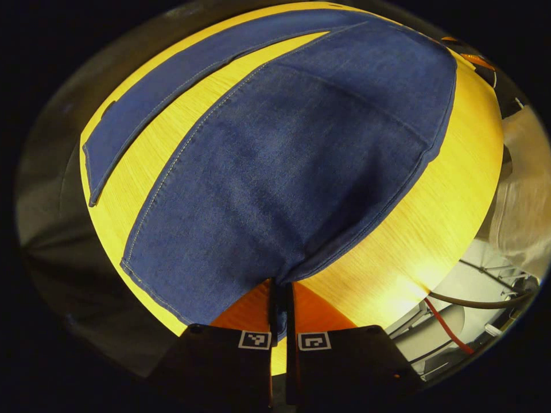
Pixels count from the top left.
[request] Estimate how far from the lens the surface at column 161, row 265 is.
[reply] Its depth is about 5.3 inches.
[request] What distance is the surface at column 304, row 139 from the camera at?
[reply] The camera is 4.6 inches from the surface at column 304, row 139.
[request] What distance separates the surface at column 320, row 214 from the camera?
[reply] Looks like 4.5 inches.
